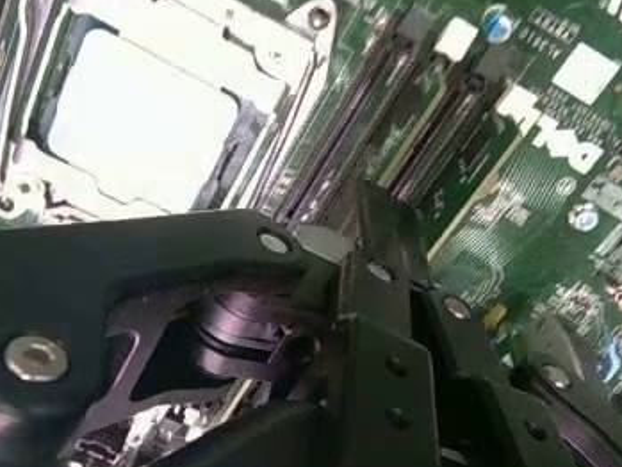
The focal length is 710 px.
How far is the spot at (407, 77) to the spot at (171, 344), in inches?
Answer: 4.1
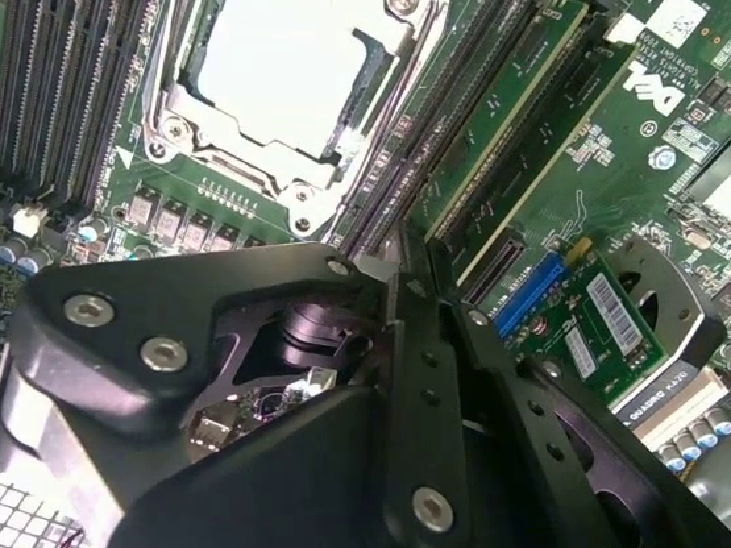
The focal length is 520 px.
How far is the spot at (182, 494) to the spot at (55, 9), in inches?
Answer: 6.4
